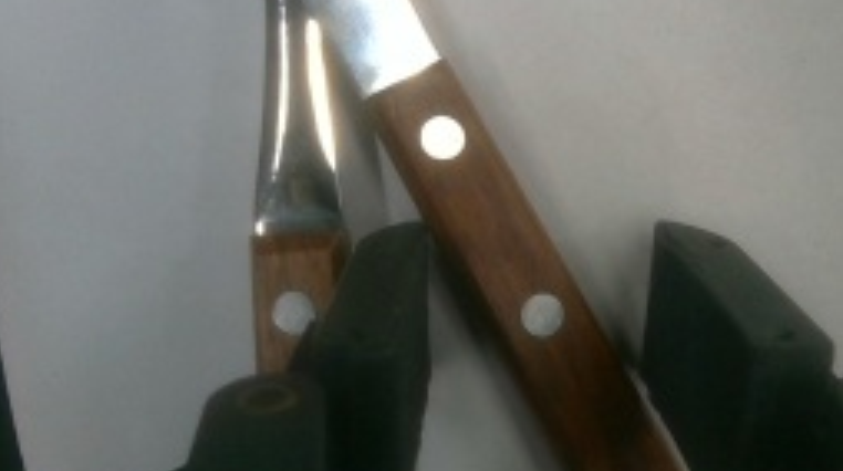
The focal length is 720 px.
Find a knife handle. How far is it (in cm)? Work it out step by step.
Position in the image: (472, 203)
Opposite edges: (523, 385), (606, 337)
Span in the image = √((606 - 523)² + (385 - 337)²) = 96 px
True span ≈ 1.3 cm
Depth = focal length · true span / span in the image = 720 · 1.3 / 96 = 9.8 cm
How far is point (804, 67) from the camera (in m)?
0.107
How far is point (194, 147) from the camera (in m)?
0.109
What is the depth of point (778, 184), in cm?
10.8
